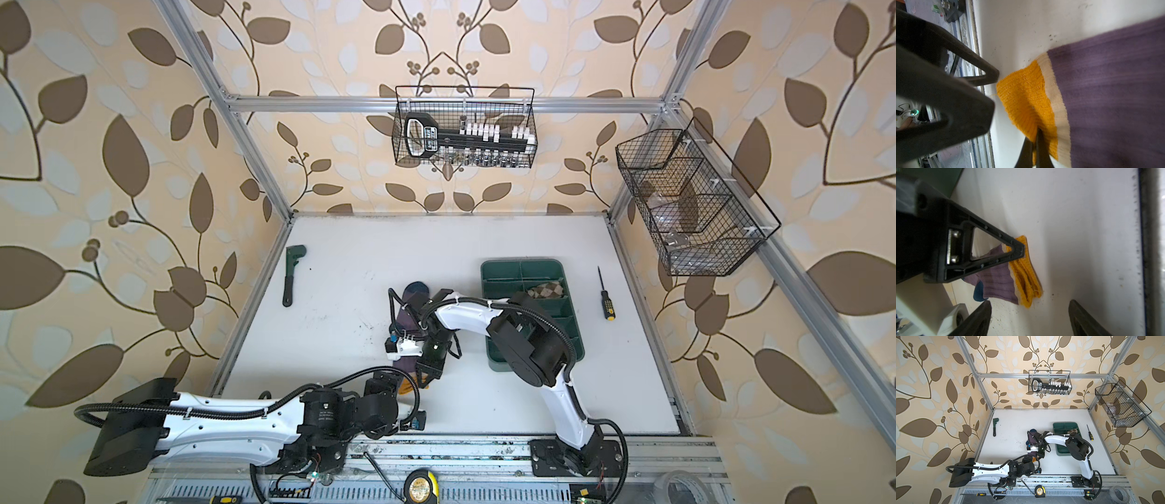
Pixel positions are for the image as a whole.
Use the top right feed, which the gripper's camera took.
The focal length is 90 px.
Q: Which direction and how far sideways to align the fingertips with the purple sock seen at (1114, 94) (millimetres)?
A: right: 48
